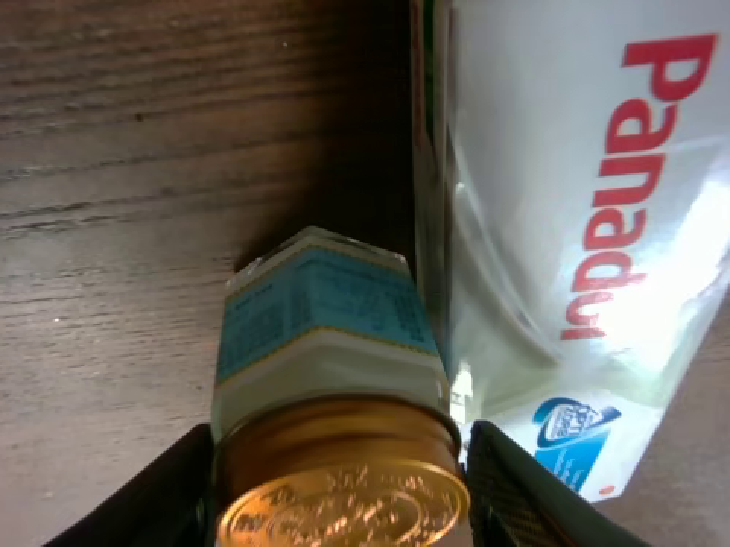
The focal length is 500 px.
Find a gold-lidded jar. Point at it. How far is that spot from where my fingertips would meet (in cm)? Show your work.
Where the fingertips would meet: pixel (344, 449), depth: about 9.5 cm
Gold-lidded jar: pixel (338, 476), depth: about 6.5 cm
Ahead = object depth - fingertip depth = 6.5 - 9.5 = -3.0 cm
Right of the fingertips: about -0.1 cm
Down from the fingertips: about -0.7 cm
Total distance = sqrt(ahead^2 + right^2 + down^2) = sqrt((-3.0)^2 + (-0.1)^2 + (-0.7)^2) = 3.1 cm
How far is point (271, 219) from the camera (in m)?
0.099
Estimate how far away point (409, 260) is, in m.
0.108
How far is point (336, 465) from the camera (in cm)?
6.4
